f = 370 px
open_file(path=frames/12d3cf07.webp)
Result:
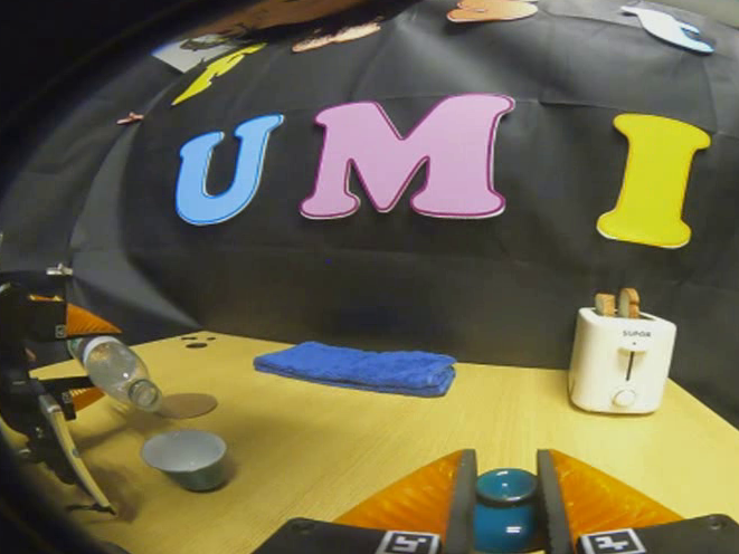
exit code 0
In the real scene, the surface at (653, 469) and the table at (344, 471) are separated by 29.5 cm, point to point.
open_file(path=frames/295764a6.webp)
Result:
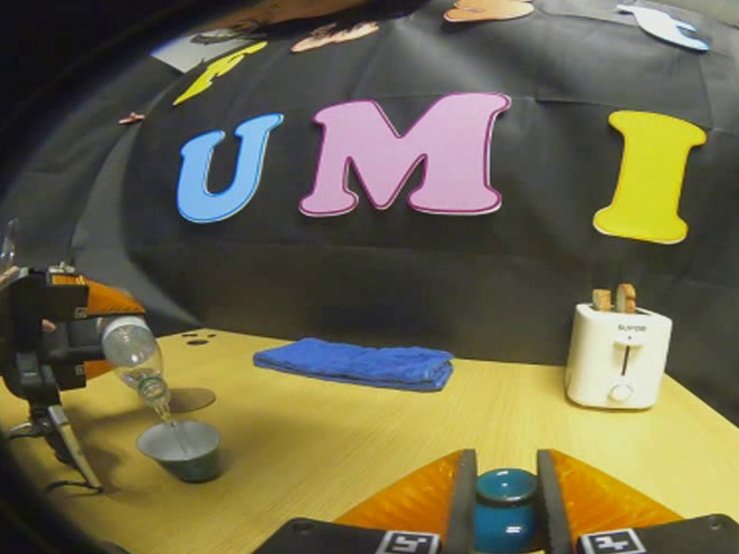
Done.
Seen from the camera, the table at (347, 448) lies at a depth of 32.3 cm.
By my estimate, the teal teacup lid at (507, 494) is 9.6 cm from the camera.
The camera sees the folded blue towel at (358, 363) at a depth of 56.9 cm.
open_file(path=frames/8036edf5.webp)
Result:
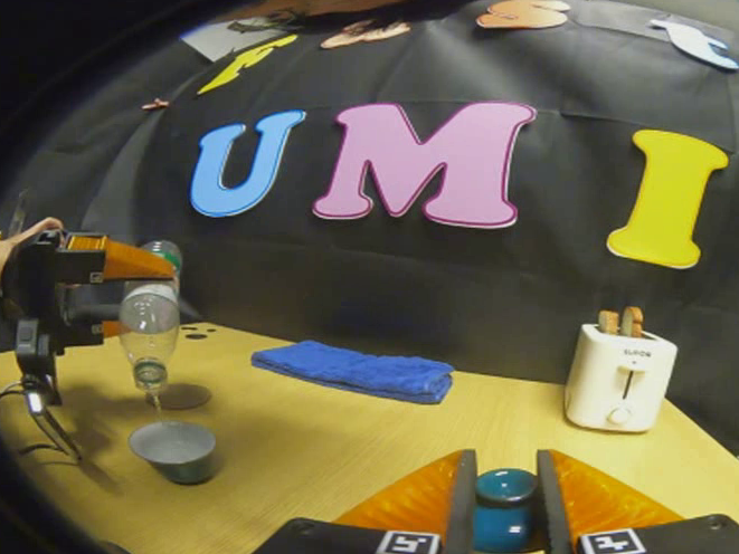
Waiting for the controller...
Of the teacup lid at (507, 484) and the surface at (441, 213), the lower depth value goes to the teacup lid at (507, 484).
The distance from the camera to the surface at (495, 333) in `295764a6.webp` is 60.6 cm.
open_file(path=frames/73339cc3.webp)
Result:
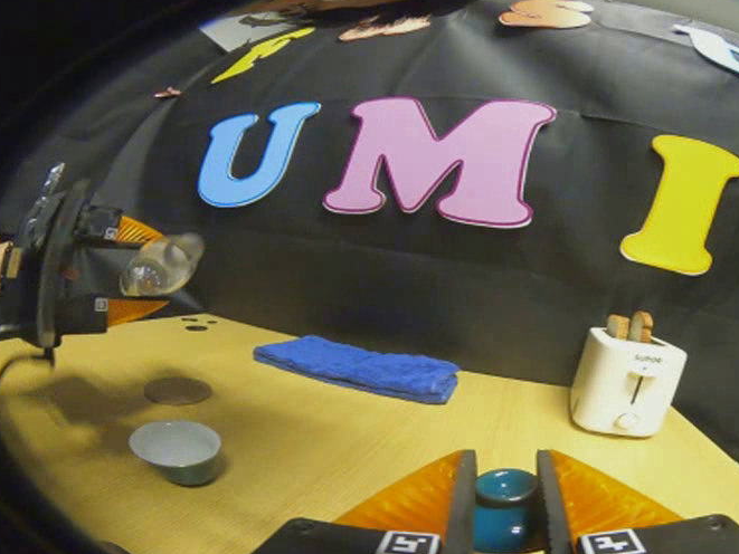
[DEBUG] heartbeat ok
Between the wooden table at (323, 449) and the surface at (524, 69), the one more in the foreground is the wooden table at (323, 449).
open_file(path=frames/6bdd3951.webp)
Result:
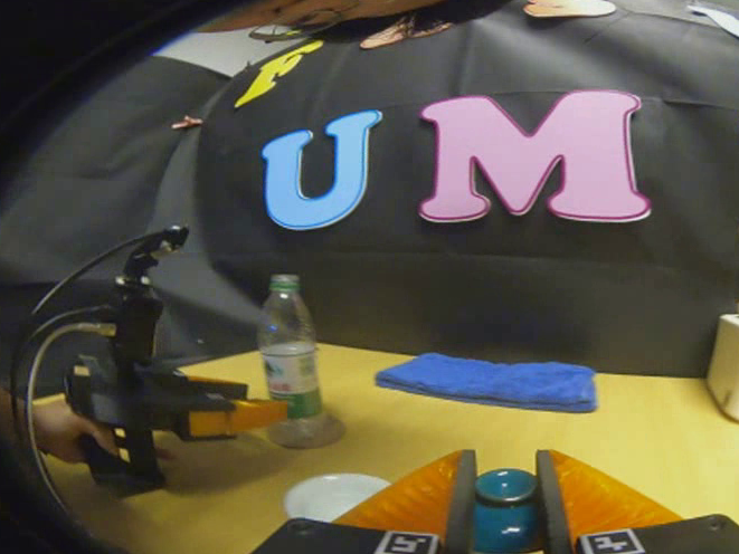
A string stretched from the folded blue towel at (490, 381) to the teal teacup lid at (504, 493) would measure 42.0 cm.
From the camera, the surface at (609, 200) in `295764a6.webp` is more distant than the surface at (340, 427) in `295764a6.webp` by 10.5 cm.
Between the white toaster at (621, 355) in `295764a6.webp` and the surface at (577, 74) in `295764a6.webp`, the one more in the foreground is the white toaster at (621, 355) in `295764a6.webp`.
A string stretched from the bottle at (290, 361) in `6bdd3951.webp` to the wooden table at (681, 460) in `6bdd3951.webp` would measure 42.6 cm.
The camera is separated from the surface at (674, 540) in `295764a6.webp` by 3.4 cm.
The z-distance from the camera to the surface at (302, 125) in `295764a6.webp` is 73.8 cm.
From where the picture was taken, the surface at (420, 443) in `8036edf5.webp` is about 35.6 cm away.
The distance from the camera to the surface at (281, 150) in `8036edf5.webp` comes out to 77.5 cm.
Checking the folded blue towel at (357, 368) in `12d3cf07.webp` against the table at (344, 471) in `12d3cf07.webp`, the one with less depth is the table.
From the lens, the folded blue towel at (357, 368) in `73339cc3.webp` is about 55.6 cm away.
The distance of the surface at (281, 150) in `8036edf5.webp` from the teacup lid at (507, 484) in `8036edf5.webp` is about 83.6 cm.
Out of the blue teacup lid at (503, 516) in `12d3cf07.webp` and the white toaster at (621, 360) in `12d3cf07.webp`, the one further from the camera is the white toaster.
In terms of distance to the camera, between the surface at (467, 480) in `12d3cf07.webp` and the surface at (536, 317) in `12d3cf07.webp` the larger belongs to the surface at (536, 317) in `12d3cf07.webp`.
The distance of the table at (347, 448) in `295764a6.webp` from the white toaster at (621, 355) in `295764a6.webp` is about 34.2 cm.
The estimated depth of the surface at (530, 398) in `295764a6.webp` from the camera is 43.2 cm.
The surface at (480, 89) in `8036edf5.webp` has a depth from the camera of 60.7 cm.
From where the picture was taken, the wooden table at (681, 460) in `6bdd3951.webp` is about 20.1 cm away.
